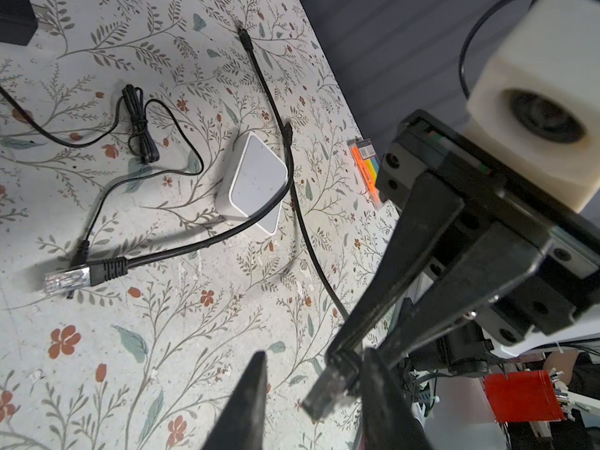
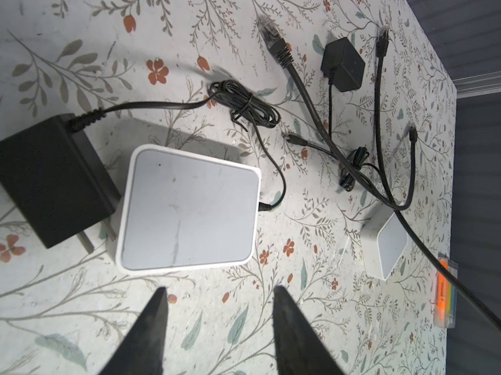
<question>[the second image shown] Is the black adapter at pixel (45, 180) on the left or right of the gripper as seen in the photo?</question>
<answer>Left</answer>
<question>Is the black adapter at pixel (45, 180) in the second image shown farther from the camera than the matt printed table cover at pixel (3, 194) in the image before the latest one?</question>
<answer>No</answer>
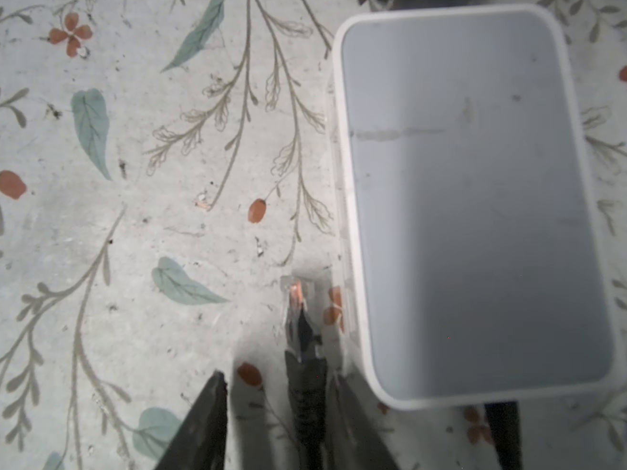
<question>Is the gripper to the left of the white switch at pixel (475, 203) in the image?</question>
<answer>Yes</answer>
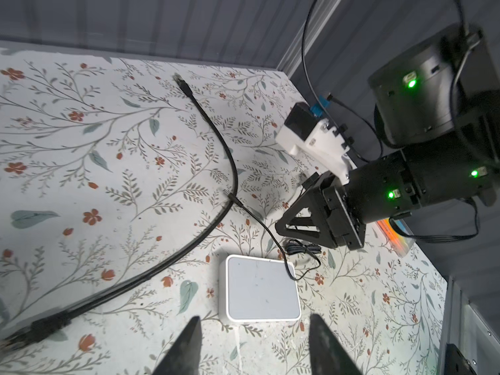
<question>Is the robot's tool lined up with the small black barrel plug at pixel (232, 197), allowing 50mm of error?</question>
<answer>No</answer>
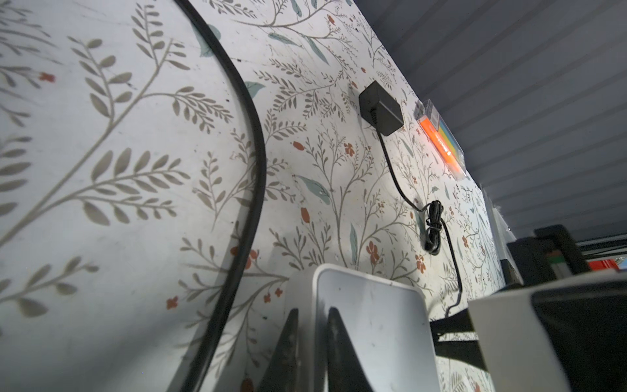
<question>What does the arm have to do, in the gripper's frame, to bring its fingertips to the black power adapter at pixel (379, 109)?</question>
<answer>Right: 76mm, up: 59mm and forward: 193mm</answer>
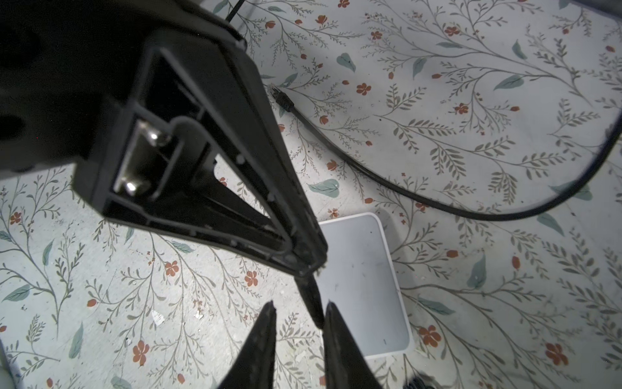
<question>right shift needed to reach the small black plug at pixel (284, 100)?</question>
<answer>No</answer>
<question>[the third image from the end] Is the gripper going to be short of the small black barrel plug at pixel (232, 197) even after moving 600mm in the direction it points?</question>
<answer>No</answer>
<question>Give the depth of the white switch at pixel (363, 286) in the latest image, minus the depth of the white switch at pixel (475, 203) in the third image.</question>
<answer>91mm</answer>
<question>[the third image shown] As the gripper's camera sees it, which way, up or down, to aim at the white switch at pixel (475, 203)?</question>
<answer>Up</answer>
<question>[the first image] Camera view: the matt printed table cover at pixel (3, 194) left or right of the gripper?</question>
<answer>Left</answer>
